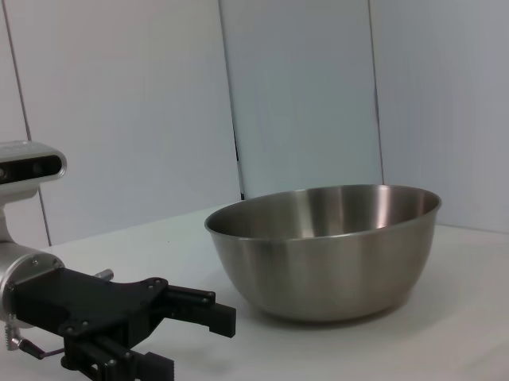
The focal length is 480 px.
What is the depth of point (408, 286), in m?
0.414
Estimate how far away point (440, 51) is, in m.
0.627
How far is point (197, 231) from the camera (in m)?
0.827
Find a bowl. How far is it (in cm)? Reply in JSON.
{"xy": [335, 253], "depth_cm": 37.1}
